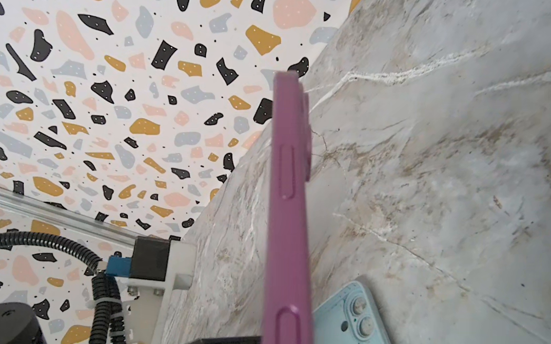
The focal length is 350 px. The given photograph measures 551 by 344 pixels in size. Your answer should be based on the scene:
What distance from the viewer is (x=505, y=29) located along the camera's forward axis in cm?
25.6

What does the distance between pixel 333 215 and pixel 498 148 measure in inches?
6.41

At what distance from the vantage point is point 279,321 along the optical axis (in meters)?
0.066

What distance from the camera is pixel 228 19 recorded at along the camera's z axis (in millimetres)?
570

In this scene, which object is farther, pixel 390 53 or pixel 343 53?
pixel 343 53

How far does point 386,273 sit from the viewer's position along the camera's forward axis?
0.856 ft

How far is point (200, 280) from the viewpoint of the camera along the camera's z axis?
651mm

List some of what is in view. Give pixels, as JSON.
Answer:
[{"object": "purple phone case", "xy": [288, 281]}]

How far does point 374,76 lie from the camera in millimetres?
387

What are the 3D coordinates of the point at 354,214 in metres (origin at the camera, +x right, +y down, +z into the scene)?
(0.073, 0.038, 0.323)

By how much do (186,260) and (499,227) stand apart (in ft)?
0.681

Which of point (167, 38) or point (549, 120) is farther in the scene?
point (167, 38)

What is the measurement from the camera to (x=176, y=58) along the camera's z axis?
61.8 centimetres

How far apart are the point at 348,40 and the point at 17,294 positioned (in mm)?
844

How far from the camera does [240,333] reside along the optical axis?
434 millimetres

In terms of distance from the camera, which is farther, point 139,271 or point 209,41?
point 209,41

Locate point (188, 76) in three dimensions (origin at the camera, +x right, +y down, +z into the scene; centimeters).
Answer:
(-15.0, -15.2, 63.9)

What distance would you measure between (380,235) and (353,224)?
0.039 metres
